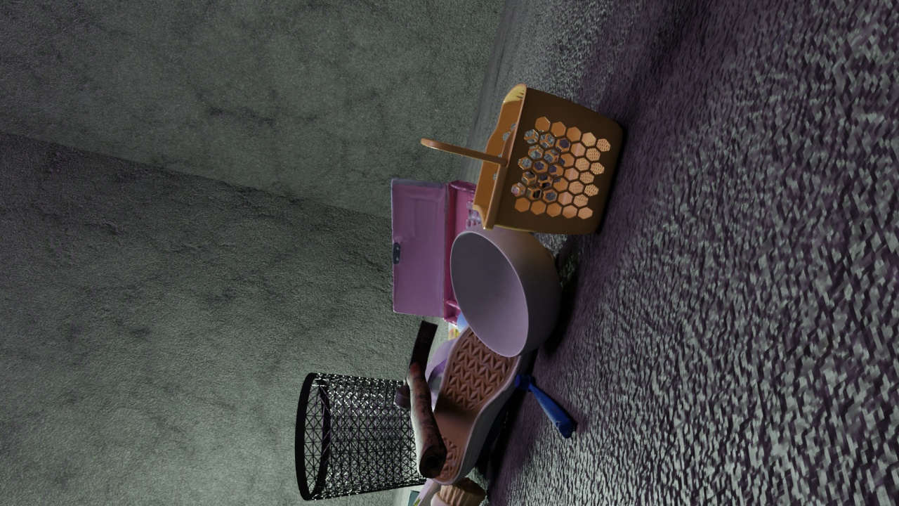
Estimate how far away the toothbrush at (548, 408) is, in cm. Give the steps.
Opposite edges: (518, 375), (572, 433)
Real span parallel to the image plane: about 7.3 cm
Apparent span = sqrt((572 - 518)^2 + (433 - 375)^2) = 79 px
Focal length: about 640 px
Depth = focal length * real span / apparent span = 640 * 7.3 / 79 = 59.1 cm
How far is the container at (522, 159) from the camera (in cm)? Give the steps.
Opposite edges: (420, 142), (622, 142)
Real span parallel to the image plane: about 19.2 cm
Apparent span = 622 - 420 = 202 px
Depth = focal length * real span / apparent span = 640 * 19.2 / 202 = 60.8 cm
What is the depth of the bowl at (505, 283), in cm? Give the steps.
Opposite edges: (505, 228), (505, 356)
Real span parallel to the image plane: about 12.8 cm
Apparent span = 356 - 228 = 128 px
Depth = focal length * real span / apparent span = 640 * 12.8 / 128 = 64.0 cm
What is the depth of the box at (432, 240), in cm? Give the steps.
Opposite edges: (433, 183), (429, 317)
Real span parallel to the image plane: about 20.3 cm
Apparent span = sqrt((433 - 429)^2 + (317 - 183)^2) = 134 px
Depth = focal length * real span / apparent span = 640 * 20.3 / 134 = 97.0 cm
